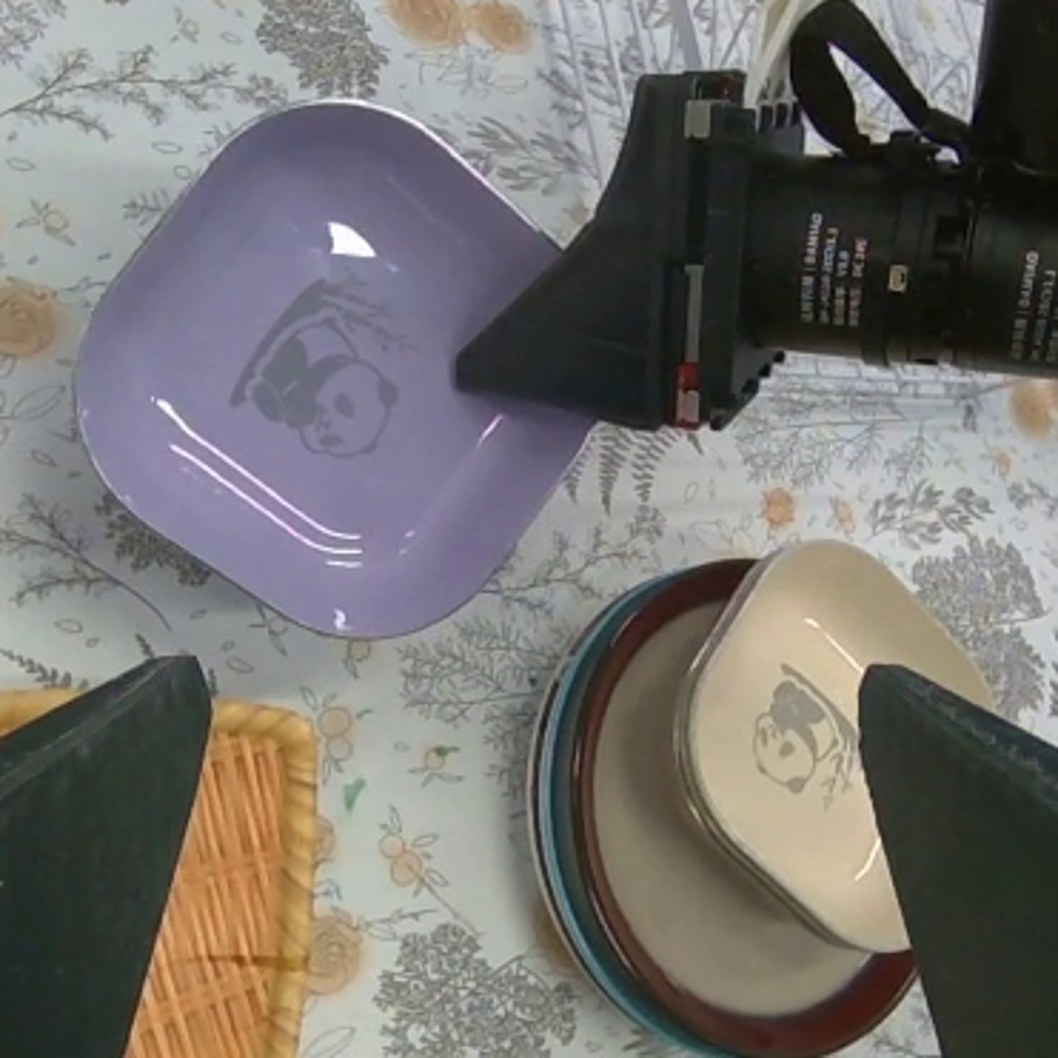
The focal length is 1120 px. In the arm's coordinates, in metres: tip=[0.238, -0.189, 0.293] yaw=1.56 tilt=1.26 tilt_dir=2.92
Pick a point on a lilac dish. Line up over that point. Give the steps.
Lilac dish: pixel (280, 423)
Going straight down, the gripper lands at: (89, 827)
Error right in the picture ~ 0.033 m
Error up in the picture ~ 0.128 m
Picture right, in the arm's axes = (cos(yaw), sin(yaw)) = (cos(1.56), sin(1.56)) = (0.011, 1.000)
Picture up, in the arm's axes = (-sin(yaw), cos(yaw)) = (-1.000, 0.011)
Move = error right * picture right + error up * picture up = 0.033 * (0.011, 1.000) + 0.128 * (-1.000, 0.011) = (-0.128, 0.034) m
New position = tip + move = (0.238, -0.189) + (-0.128, 0.034) = (0.110, -0.155) m
Distance to move = sqrt((-0.128)**2 + 0.034**2) = 0.132 m
Lined up before the move (within 0.02 m)? 0.132 >= 0.02, so no
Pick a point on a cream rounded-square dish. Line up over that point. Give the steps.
Cream rounded-square dish: pixel (768, 742)
Going straight down, the gripper lands at: (89, 827)
Error right in the picture ~ 0.252 m
Error up in the picture ~ 0.043 m
Picture right, in the arm's axes = (cos(yaw), sin(yaw)) = (cos(1.56), sin(1.56)) = (0.011, 1.000)
Picture up, in the arm's axes = (-sin(yaw), cos(yaw)) = (-1.000, 0.011)
Move = error right * picture right + error up * picture up = 0.252 * (0.011, 1.000) + 0.043 * (-1.000, 0.011) = (-0.040, 0.252) m
New position = tip + move = (0.238, -0.189) + (-0.040, 0.252) = (0.198, 0.063) m
Distance to move = sqrt((-0.040)**2 + 0.252**2) = 0.255 m
Lined up before the move (within 0.02 m)? 0.255 >= 0.02, so no
